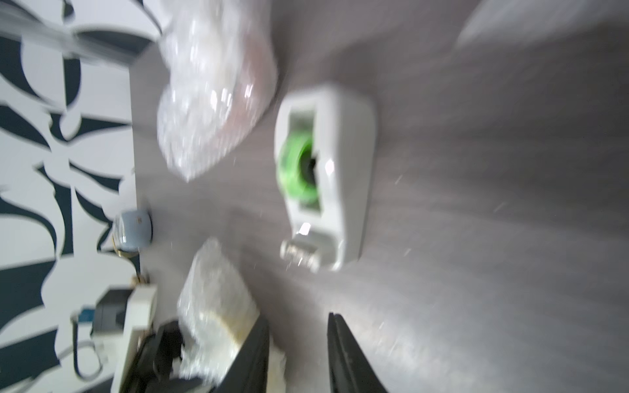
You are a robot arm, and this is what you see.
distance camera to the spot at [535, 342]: 111 millimeters
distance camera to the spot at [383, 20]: 151 millimeters
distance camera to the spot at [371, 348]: 172 millimeters
